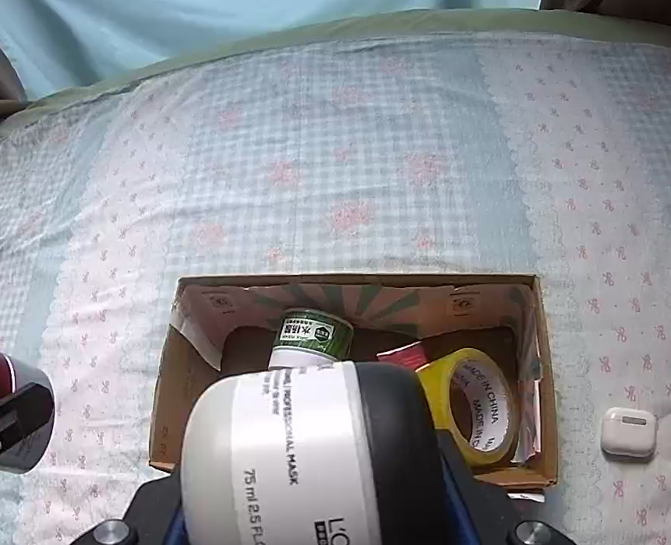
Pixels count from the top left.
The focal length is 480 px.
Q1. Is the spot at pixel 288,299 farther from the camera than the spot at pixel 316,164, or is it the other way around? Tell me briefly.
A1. The spot at pixel 316,164, I'd say.

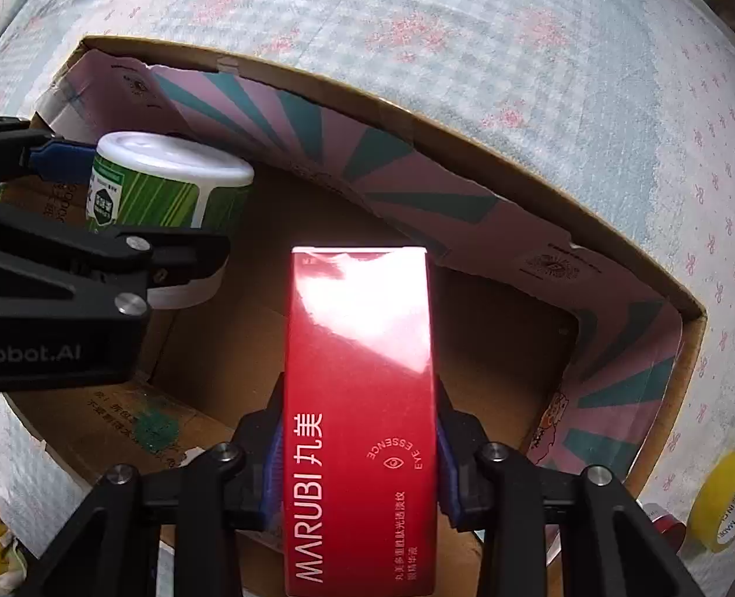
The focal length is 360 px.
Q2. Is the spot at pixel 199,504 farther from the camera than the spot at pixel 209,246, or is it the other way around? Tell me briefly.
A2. The spot at pixel 209,246, I'd say.

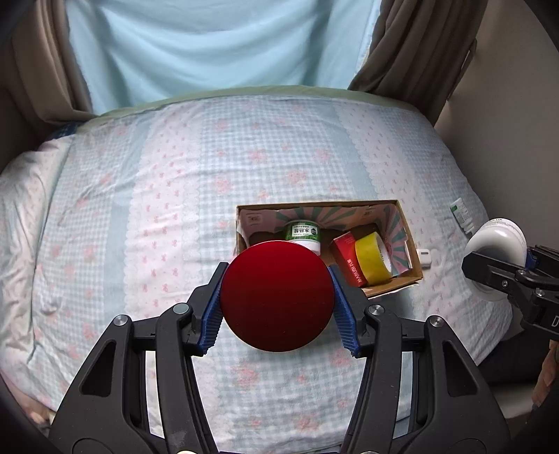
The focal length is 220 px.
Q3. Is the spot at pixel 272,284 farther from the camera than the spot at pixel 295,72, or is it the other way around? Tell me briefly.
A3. The spot at pixel 295,72, I'd say.

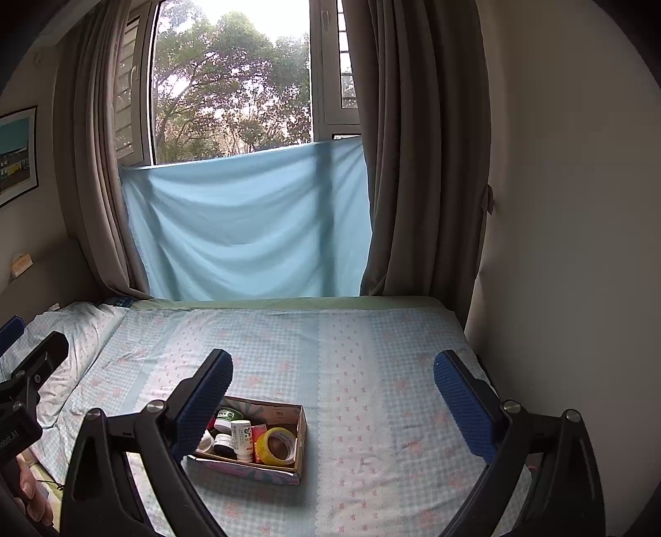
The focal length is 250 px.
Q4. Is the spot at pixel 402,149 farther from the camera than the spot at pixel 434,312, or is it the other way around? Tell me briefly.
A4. The spot at pixel 434,312, I'd say.

